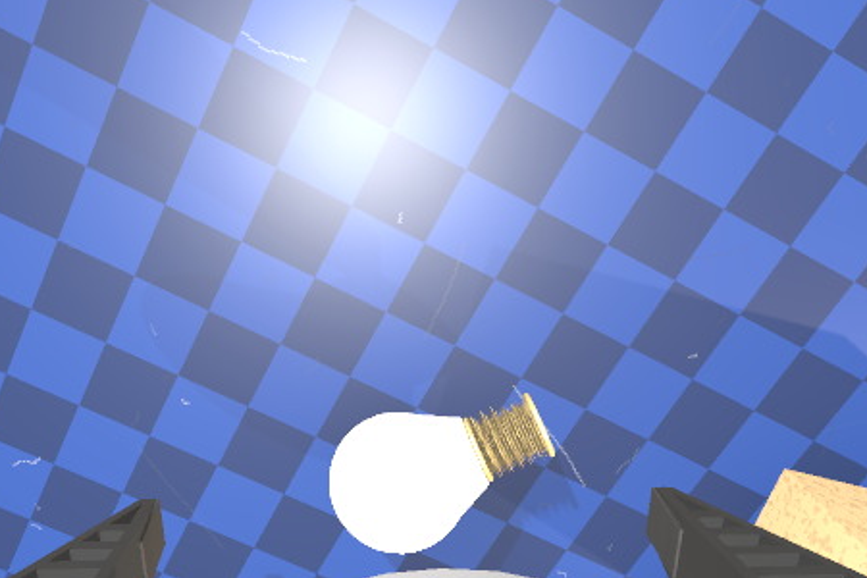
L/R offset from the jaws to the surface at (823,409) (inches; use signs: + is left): -4.4
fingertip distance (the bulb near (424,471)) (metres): 0.011
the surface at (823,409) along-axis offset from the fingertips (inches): 1.5
